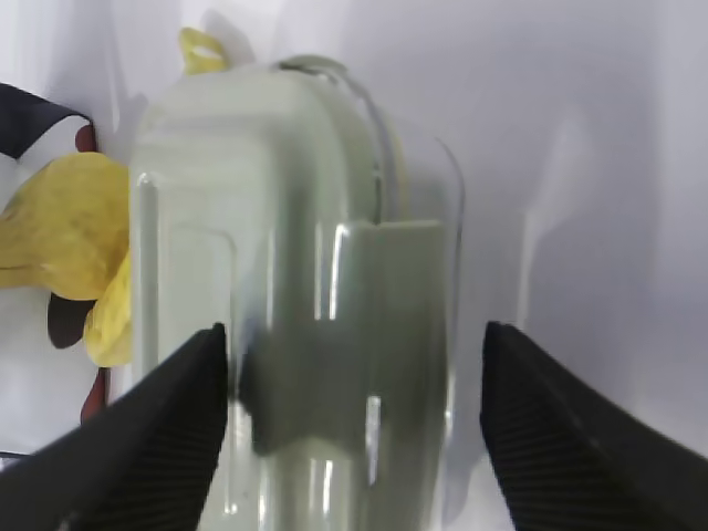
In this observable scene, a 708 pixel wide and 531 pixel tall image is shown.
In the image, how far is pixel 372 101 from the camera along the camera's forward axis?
18.0 centimetres

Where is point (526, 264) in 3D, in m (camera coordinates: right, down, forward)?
(0.045, 0.005, 0.145)

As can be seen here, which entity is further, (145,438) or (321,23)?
(321,23)

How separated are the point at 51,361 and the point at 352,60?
245mm

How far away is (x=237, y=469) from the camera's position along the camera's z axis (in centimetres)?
12.5

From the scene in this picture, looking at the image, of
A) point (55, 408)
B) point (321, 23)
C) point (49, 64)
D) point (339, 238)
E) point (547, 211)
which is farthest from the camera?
point (49, 64)

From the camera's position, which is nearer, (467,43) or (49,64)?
(467,43)

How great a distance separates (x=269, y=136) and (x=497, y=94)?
70 mm

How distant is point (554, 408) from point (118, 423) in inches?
2.56

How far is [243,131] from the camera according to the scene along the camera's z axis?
0.377ft

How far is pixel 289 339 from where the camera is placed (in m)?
0.110

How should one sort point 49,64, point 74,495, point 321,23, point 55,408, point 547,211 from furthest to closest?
point 49,64, point 55,408, point 321,23, point 547,211, point 74,495

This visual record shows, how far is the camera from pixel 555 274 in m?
0.139

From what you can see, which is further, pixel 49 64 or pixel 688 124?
pixel 49 64

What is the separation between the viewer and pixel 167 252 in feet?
0.474

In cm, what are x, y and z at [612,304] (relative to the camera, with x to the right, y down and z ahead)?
(6.0, 1.4, 12.9)

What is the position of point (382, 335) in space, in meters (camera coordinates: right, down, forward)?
(0.005, 0.018, 0.108)

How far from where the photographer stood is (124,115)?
0.323 metres

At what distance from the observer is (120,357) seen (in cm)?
26.1

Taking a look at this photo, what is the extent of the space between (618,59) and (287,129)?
78 mm

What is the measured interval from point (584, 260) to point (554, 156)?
2.7 cm

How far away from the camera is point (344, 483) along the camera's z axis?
0.364 feet

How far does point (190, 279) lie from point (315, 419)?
0.050 metres
